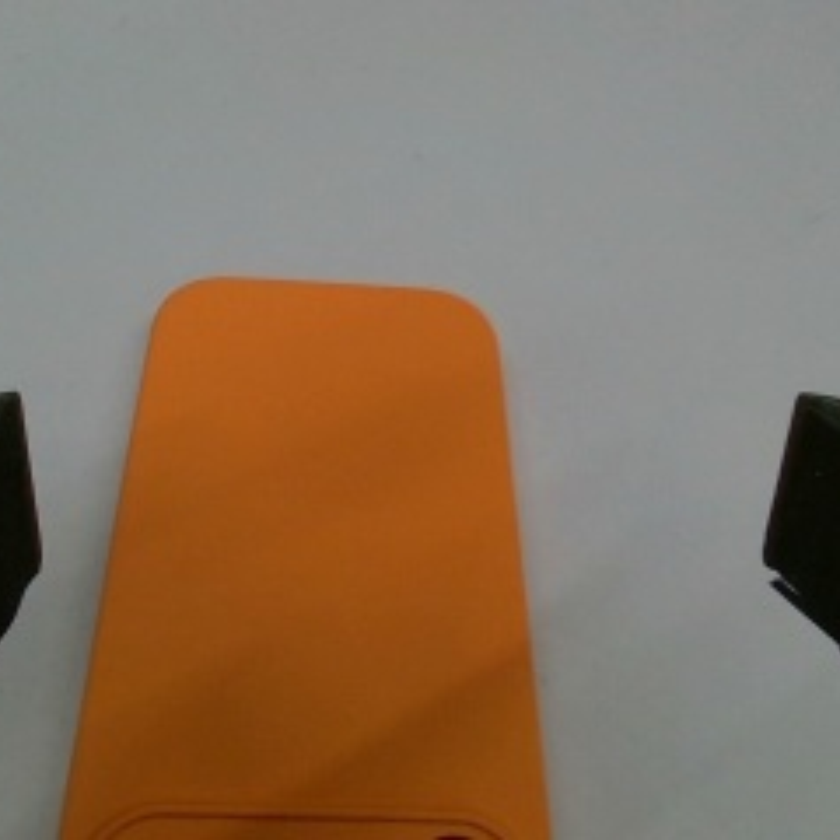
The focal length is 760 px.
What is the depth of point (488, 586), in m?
0.138
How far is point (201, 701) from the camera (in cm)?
12.4
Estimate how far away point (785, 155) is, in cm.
22.4
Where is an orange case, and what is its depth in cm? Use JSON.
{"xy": [309, 708], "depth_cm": 12.5}
